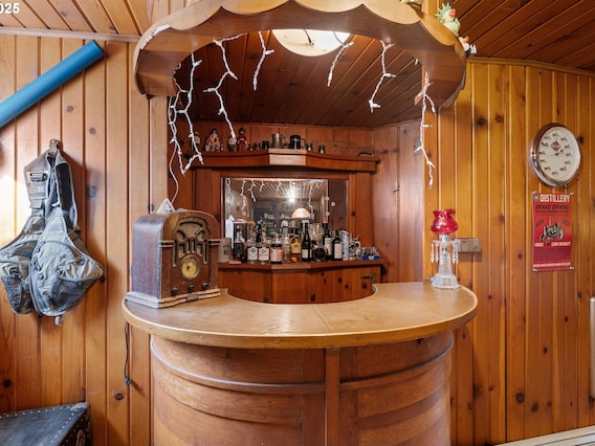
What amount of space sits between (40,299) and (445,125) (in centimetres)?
213

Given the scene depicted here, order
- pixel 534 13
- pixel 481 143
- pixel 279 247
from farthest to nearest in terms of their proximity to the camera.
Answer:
1. pixel 279 247
2. pixel 481 143
3. pixel 534 13

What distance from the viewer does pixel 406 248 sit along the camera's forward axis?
2.78 metres

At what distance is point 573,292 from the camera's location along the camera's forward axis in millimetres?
1850

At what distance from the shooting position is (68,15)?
1.48 meters

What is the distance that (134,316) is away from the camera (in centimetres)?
99

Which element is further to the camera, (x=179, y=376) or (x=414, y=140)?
(x=414, y=140)

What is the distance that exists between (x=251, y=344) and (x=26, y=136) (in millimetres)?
1597

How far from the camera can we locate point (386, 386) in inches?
38.3

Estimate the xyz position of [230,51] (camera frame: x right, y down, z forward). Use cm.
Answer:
(-35, -91, 170)

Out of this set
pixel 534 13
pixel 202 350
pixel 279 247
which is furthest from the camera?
pixel 279 247

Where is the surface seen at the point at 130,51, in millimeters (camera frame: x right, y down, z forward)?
(-850, -873, 1640)

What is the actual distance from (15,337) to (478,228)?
242 centimetres

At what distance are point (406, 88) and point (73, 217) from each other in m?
2.07

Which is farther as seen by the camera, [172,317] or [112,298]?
[112,298]

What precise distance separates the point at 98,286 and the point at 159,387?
76cm

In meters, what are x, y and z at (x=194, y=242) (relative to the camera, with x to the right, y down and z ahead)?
(-0.39, 0.07, 1.23)

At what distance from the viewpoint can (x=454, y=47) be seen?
3.64 ft

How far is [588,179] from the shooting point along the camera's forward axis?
1.87 meters

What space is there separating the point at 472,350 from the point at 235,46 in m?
2.06

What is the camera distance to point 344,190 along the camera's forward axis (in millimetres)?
2902

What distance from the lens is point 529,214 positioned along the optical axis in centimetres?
178

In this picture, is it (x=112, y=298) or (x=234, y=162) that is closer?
(x=112, y=298)
